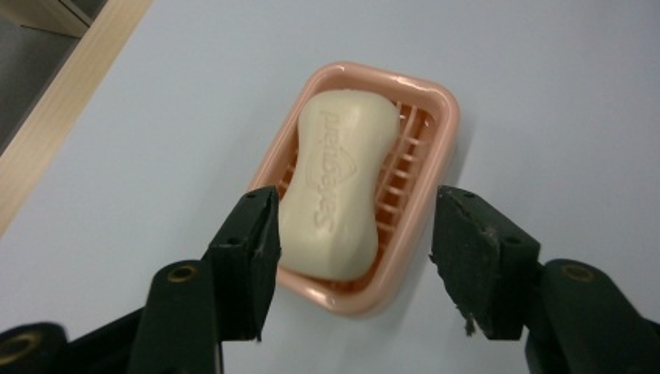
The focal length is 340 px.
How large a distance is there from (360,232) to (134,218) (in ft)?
0.551

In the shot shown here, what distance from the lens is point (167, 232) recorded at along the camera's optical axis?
0.715ft

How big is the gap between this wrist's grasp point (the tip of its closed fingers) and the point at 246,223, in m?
0.044

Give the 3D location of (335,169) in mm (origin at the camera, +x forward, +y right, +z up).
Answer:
(152, 2, 8)

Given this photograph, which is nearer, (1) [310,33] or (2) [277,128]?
(2) [277,128]

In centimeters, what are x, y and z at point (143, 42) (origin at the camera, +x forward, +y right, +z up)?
(29.0, -16.1, 12.5)

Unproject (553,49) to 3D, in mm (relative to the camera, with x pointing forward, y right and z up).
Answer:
(199, 133, 82)

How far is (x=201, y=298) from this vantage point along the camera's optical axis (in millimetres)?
60

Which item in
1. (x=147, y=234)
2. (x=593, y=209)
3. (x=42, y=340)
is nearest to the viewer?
(x=42, y=340)

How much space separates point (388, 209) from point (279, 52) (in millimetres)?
153

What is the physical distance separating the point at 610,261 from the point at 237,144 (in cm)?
21.6

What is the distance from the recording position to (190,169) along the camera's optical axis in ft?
0.760

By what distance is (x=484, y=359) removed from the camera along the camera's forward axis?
0.500 ft

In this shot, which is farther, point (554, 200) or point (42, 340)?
point (554, 200)

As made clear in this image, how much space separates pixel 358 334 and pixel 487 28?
0.655 feet

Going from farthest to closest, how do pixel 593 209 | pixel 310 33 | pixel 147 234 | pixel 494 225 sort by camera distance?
pixel 310 33 > pixel 147 234 > pixel 593 209 > pixel 494 225

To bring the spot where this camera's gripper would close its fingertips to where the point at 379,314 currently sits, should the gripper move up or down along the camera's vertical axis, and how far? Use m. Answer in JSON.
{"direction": "down", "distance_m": 0.056}

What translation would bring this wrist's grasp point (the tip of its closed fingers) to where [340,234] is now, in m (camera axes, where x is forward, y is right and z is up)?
(0.029, -0.005, -0.012)

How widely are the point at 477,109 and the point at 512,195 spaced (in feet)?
0.179

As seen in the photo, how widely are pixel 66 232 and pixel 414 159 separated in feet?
0.802

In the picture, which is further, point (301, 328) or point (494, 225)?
point (301, 328)

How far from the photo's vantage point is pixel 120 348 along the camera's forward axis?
0.198 feet

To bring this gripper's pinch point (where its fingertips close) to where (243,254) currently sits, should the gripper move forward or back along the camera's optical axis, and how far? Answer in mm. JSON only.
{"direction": "back", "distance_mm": 43}

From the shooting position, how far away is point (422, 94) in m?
0.174

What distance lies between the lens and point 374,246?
0.150 meters

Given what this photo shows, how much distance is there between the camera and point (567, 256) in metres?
0.160

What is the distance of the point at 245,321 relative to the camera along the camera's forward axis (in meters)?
0.073
